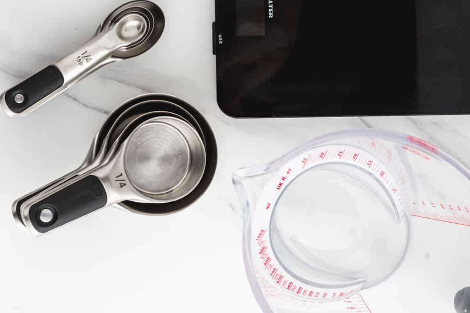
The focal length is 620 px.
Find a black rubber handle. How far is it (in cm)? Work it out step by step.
Position in the image: (68, 203)
Edges: (31, 221), (104, 187)
Size in the image = sqrt((104 - 31)**2 + (221 - 187)**2) = 81 px
Actual size ~ 6.0 cm
Depth = focal length * actual size / size in the image = 620 * 6.0 / 81 = 45.9 cm
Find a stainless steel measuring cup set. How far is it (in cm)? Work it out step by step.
Position in the image: (131, 166)
Edges: (18, 222), (210, 128)
Size in the image = sqrt((210 - 18)**2 + (222 - 128)**2) = 214 px
Actual size ~ 17.9 cm
Depth = focal length * actual size / size in the image = 620 * 17.9 / 214 = 51.9 cm
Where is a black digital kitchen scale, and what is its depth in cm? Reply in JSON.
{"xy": [350, 2], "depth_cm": 54.1}
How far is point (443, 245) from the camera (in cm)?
51.9
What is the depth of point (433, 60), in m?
0.540
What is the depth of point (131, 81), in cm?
55.6
